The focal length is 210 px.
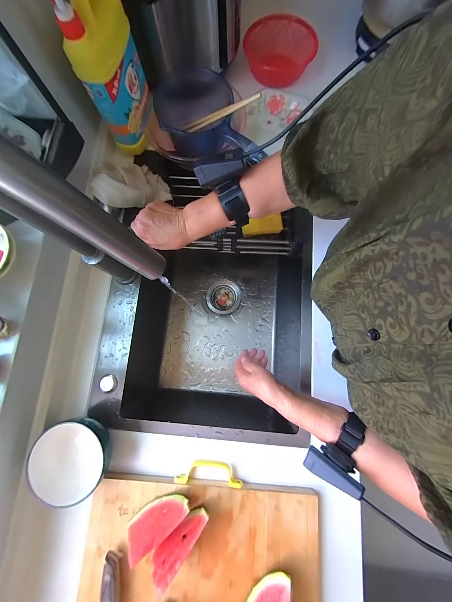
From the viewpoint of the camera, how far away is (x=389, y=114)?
0.612ft

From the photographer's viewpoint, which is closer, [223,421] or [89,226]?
[89,226]

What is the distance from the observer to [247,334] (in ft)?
2.089

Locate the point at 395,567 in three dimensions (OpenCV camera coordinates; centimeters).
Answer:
(68.0, 107.1, 84.6)

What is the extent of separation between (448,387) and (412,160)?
18.6 cm

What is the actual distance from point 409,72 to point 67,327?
22.75 inches

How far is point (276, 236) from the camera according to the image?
57.8cm

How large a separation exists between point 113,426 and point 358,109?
59.9 cm

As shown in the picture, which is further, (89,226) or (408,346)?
(408,346)

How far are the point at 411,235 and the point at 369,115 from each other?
13.0 cm

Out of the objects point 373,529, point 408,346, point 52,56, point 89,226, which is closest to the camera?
point 89,226

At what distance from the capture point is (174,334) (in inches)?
25.10

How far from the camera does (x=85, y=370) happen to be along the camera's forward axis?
42.6 centimetres

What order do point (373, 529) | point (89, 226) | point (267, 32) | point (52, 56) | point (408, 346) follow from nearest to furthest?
point (89, 226) → point (408, 346) → point (52, 56) → point (267, 32) → point (373, 529)

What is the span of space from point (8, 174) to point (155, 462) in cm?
48.8

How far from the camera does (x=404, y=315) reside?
0.186 metres

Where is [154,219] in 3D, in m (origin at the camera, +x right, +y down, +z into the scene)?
(-0.113, -0.130, 0.333)

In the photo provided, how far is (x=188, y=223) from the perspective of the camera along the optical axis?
0.331m

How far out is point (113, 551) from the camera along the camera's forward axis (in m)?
0.355

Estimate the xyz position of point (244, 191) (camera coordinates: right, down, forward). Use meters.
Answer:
(0.026, -0.158, 0.305)

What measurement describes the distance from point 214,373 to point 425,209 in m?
0.562

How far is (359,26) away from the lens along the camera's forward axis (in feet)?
1.662

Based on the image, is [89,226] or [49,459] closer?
[89,226]
